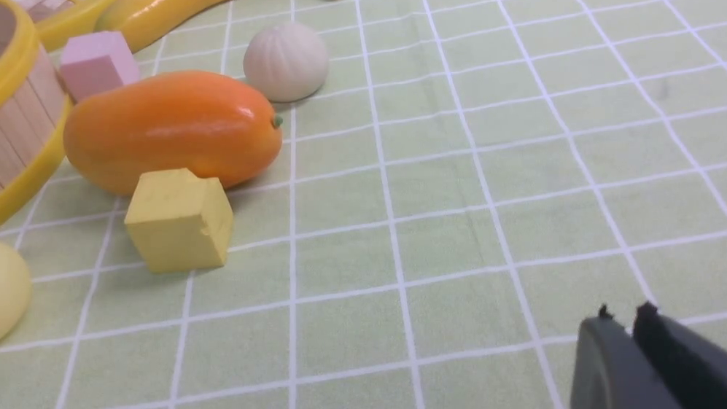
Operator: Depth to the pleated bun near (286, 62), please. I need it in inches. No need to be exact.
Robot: About 15 in
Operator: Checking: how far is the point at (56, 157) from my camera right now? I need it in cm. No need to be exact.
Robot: About 40 cm
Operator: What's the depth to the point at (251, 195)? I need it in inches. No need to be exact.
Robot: About 14 in
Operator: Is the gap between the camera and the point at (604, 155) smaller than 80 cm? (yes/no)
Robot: Yes
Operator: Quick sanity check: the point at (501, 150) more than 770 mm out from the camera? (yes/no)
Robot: No
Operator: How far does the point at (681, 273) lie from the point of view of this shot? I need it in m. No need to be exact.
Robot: About 0.28 m
